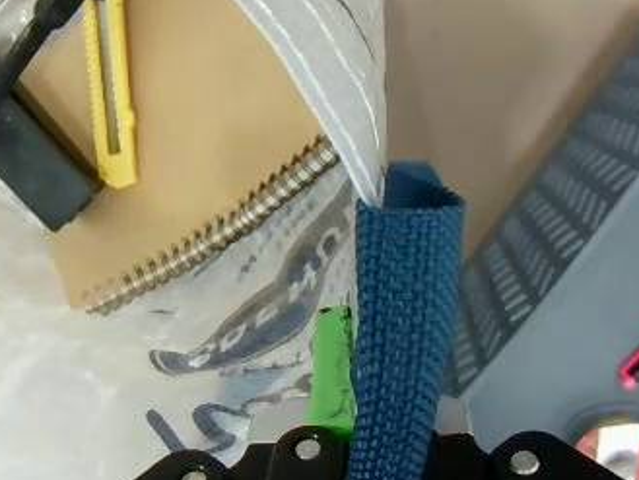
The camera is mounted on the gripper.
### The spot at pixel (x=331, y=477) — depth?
About 9.8 centimeters.

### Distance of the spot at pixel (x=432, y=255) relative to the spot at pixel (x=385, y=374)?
Around 1.7 centimeters.

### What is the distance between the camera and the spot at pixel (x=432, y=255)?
8.6 centimeters or so.

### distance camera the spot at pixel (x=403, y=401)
About 9.1 centimeters.

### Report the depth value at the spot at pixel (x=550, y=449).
Approximately 10.4 centimeters.

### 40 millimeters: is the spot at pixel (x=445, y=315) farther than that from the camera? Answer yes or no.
Yes

